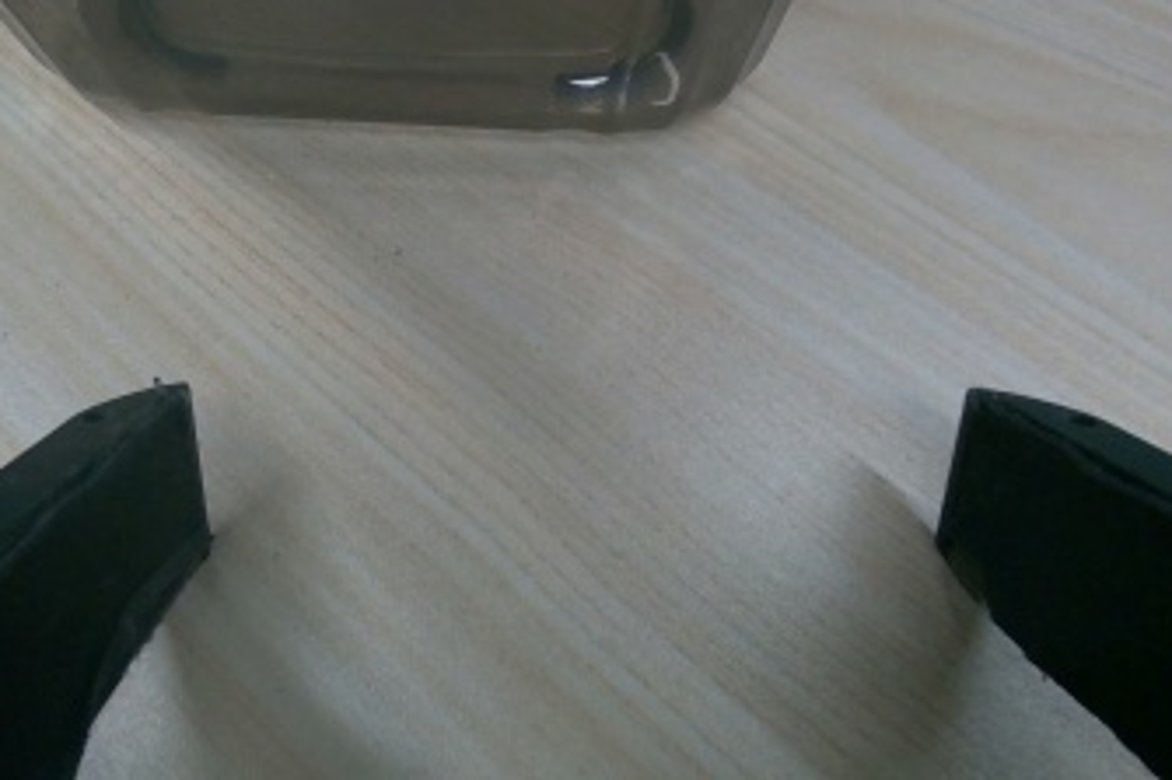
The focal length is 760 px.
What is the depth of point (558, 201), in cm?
12.3
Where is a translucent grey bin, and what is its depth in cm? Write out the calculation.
Location: (589, 36)
Endpoints: (22, 36), (771, 36)
Size in pixels = 771 - 22 = 749 px
Real size: about 13.7 cm
Depth = focal length * real size / size in pixels = 760 * 13.7 / 749 = 13.9 cm
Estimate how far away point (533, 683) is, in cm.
9.1
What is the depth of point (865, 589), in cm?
9.6
